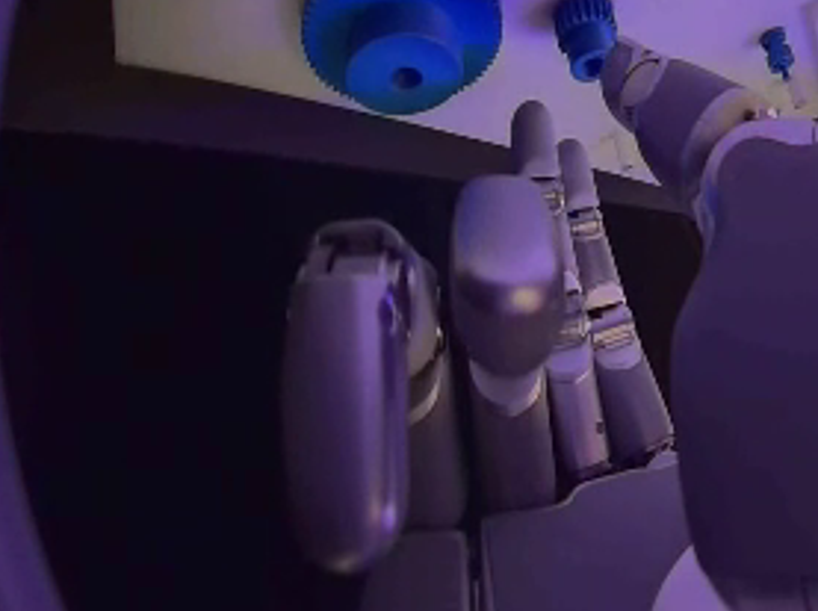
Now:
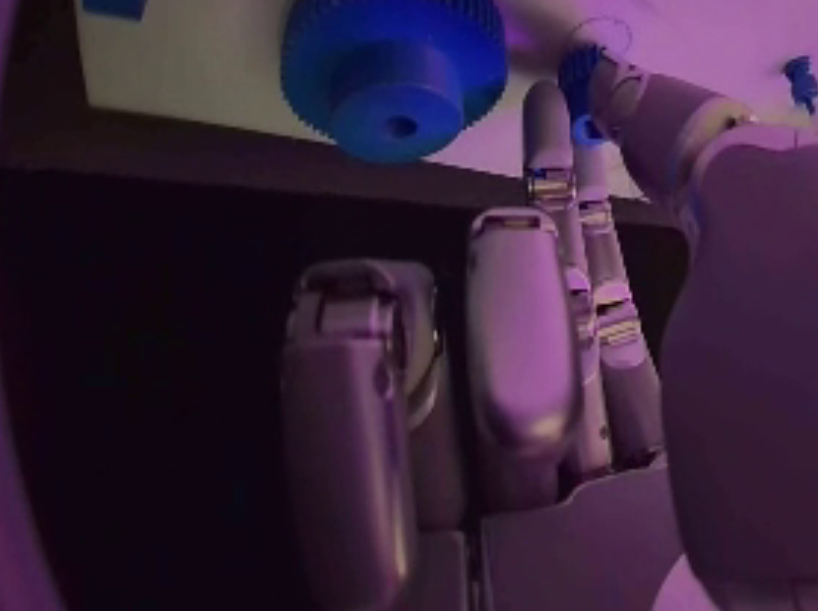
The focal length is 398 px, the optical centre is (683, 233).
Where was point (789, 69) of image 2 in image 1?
[765, 39]
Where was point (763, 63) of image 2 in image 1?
[740, 34]
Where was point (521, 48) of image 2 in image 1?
[515, 11]
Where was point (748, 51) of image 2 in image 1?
[725, 22]
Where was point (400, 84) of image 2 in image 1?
[408, 34]
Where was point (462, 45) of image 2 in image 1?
[462, 4]
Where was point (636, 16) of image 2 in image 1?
out of view
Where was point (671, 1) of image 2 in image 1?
out of view
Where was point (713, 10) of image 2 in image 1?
out of view
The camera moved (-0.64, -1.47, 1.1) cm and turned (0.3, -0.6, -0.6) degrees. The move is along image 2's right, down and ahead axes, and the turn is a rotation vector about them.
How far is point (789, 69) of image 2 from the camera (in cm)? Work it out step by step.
In image 1: (765, 39)
Lens distortion: too large to triangulate
Depth by eye ≈ 17.9 cm
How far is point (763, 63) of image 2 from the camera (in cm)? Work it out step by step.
In image 1: (740, 34)
Lens distortion: too large to triangulate
Depth by eye ≈ 17.2 cm
